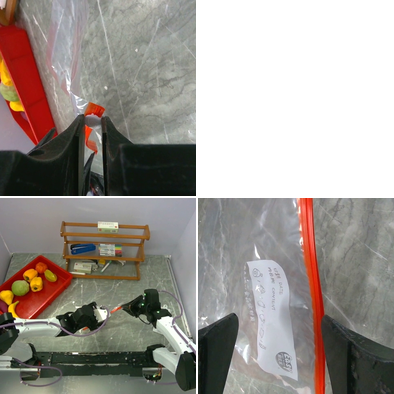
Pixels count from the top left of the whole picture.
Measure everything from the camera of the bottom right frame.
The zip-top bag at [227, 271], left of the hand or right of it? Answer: Left
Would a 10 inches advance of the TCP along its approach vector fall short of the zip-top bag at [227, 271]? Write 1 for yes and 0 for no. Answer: 0
